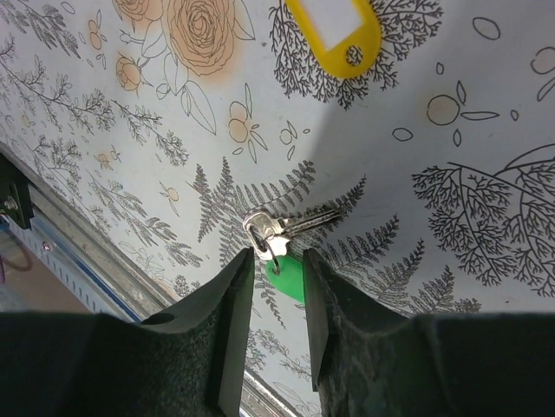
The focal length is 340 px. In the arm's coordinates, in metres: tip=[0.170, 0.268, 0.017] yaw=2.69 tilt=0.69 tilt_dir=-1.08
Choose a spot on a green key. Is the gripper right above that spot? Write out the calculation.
Green key: pixel (288, 282)
Going straight down, the gripper lands at: (289, 245)
Error right in the picture ≈ 0.001 m
Error up in the picture ≈ -0.021 m
Picture right, in the arm's axes = (cos(yaw), sin(yaw)) = (cos(2.69), sin(2.69)) = (-0.900, 0.436)
Picture up, in the arm's axes = (-sin(yaw), cos(yaw)) = (-0.436, -0.900)
Move = error right × picture right + error up × picture up = 0.001 × (-0.900, 0.436) + (-0.021) × (-0.436, -0.900) = (0.008, 0.019) m
Target = tip + move = (0.170, 0.268) + (0.008, 0.019) = (0.178, 0.287) m
Length of the move = √(0.008² + 0.019²) = 0.021 m
Lined up (within 0.02 m)? 0.021 ≥ 0.02, so no
